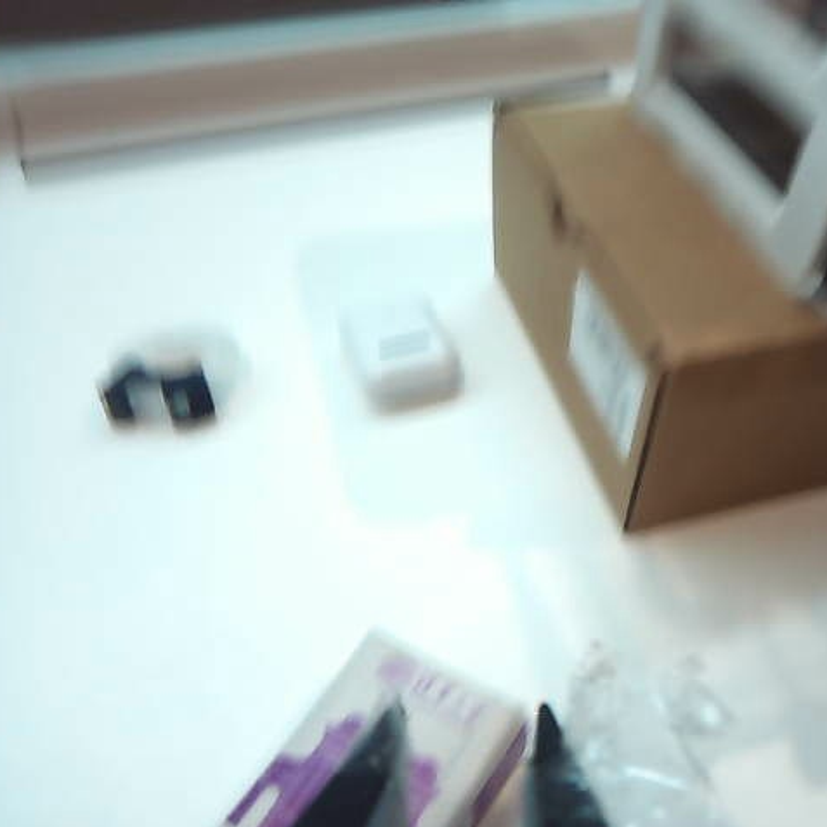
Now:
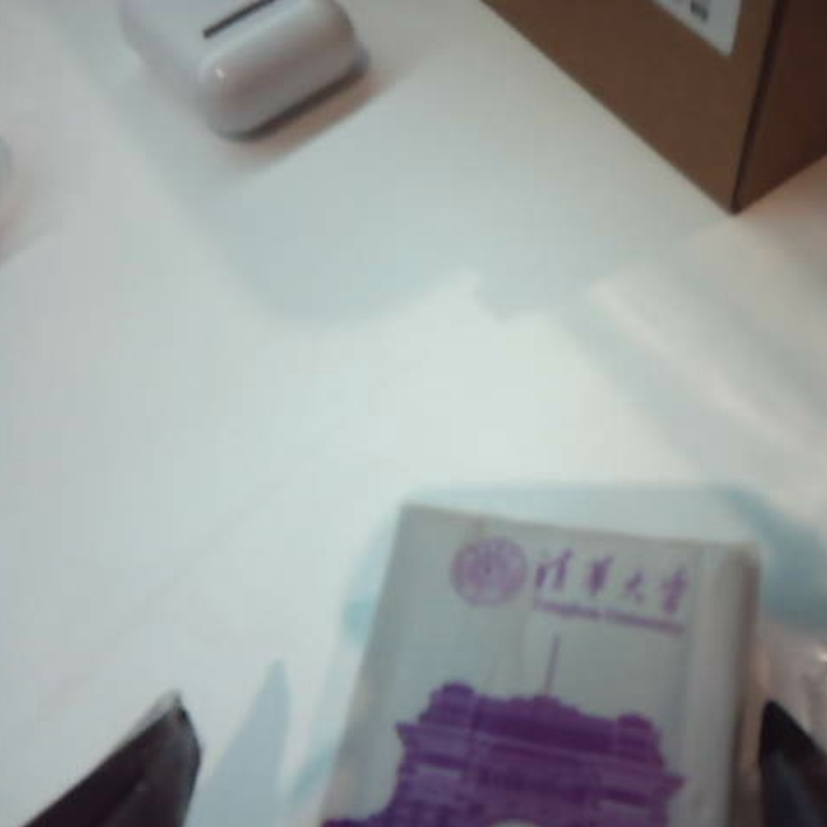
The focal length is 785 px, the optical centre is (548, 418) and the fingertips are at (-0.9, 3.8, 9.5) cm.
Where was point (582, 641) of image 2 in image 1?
[421, 720]
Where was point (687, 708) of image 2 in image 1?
[457, 762]
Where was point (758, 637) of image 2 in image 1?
[512, 757]
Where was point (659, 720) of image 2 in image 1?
[443, 762]
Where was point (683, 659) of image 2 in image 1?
[466, 743]
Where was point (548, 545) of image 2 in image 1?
[427, 670]
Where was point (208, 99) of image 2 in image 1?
[369, 387]
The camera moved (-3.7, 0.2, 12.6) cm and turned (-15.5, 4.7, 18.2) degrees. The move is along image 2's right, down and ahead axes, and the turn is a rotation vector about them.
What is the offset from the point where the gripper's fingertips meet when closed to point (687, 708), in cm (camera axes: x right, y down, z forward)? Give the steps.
In image 1: (457, 762)
Lens distortion: small
With the camera's turn undone = (457, 762) rotated by (15.5, -4.7, -18.2) degrees = (474, 555)
Parallax in x = 474 - 687 = -213 px
Pixels from centre = 474 - 548 = -74 px
Depth = (focal length × move right - pixels from centre × move ahead) / parallax = (785 × (-3.7) - (-74) × 12.6) / (-213) = (-2904.5 - (-932.4)) / (-213) = -1972.1 / (-213) = 9.3 cm
Right of the camera = (x - centre x) × depth / focal length = (687 - 548) × 9.3 / 785 = 1.6 cm
Down from the camera = (y - centre y) × depth / focal length = (708 - 418) × 9.3 / 785 = 3.4 cm
From the fingertips = (right, down, depth) - fingertips = (1.6, 3.4, 9.3) - (-0.9, 3.8, 9.5) = (2.5, -0.4, -0.2) cm
Between the fingers? maybe
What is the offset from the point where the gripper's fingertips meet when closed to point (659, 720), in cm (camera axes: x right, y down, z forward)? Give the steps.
In image 1: (443, 762)
Lens distortion: small
With the camera's turn undone = (443, 762) rotated by (15.5, -4.7, -18.2) degrees = (462, 559)
Parallax in x = 462 - 659 = -197 px
Pixels from centre = 462 - 548 = -86 px
Depth = (focal length × move right - pixels from centre × move ahead) / parallax = (785 × (-3.7) - (-86) × 12.6) / (-197) = (-2904.5 - (-1083.6)) / (-197) = -1820.9 / (-197) = 9.2 cm
Right of the camera = (x - centre x) × depth / focal length = (659 - 548) × 9.2 / 785 = 1.3 cm
Down from the camera = (y - centre y) × depth / focal length = (720 - 418) × 9.2 / 785 = 3.5 cm
From the fingertips = (right, down, depth) - fingertips = (1.3, 3.5, 9.2) - (-0.9, 3.8, 9.5) = (2.2, -0.3, -0.3) cm
Between the fingers? maybe
